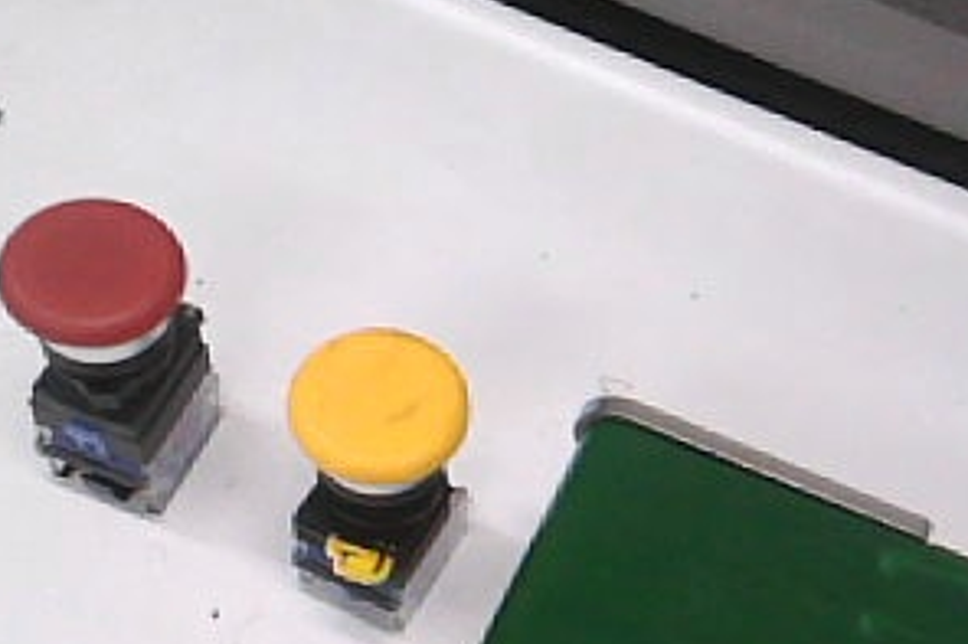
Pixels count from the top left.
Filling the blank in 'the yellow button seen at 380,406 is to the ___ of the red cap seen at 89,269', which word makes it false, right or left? left
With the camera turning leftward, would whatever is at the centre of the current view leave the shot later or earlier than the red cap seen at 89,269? earlier
